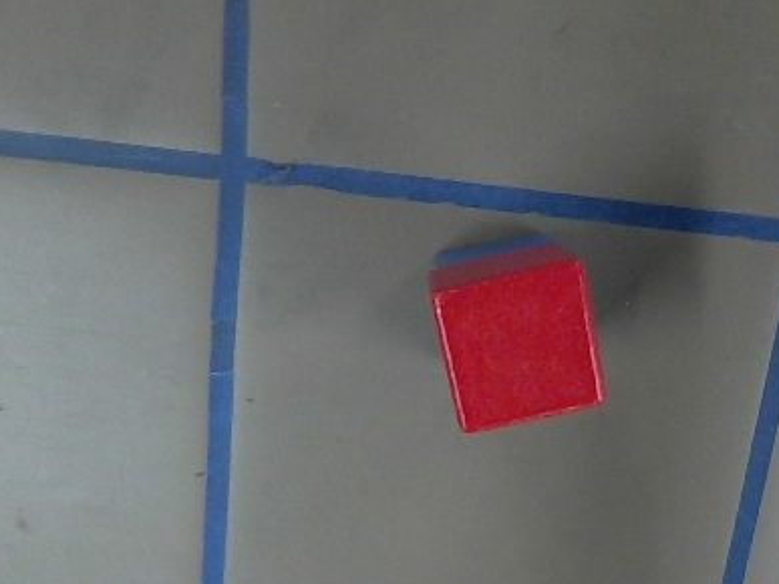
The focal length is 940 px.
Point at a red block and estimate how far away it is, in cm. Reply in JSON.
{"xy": [514, 305], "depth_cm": 29.7}
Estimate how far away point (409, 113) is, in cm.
37.0
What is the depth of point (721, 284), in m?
0.396
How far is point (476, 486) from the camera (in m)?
0.416
